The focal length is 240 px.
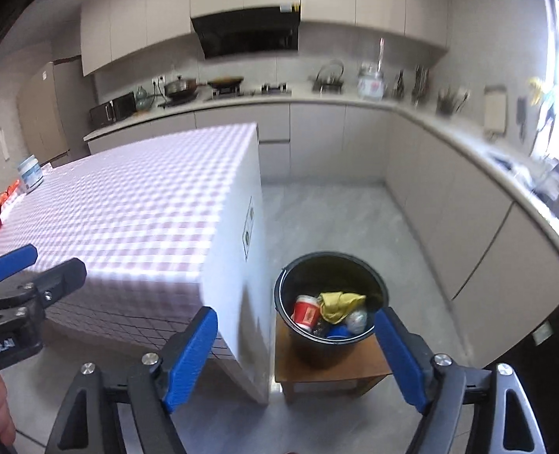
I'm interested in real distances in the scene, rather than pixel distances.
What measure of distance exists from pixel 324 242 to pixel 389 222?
0.59 meters

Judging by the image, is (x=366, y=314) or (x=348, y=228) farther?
(x=348, y=228)

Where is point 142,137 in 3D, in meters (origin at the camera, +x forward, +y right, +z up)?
(1.856, -1.276, 0.847)

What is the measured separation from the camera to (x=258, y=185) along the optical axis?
0.88 m

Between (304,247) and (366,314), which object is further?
(304,247)

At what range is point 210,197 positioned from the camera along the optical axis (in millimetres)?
410

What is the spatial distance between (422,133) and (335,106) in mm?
712

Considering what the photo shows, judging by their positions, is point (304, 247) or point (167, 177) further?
point (304, 247)

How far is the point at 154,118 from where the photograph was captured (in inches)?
69.10

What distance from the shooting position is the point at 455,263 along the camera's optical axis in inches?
40.77

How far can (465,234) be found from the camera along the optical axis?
3.115 ft

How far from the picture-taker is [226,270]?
0.40 m

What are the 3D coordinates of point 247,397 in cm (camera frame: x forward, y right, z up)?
(84.0, -15.0, -72.9)

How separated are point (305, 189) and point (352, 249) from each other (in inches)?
32.18

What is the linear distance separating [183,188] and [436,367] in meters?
0.47

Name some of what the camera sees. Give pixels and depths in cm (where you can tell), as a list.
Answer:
- red paper cup (306,311): 55.3 cm
- low wooden stool (333,370): 55.6 cm
- crumpled yellow cloth (337,302): 54.2 cm
- blue label (31,174)
- trash bucket (292,277): 55.3 cm

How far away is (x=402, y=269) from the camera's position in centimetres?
135.8

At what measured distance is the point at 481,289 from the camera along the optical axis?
0.80 m
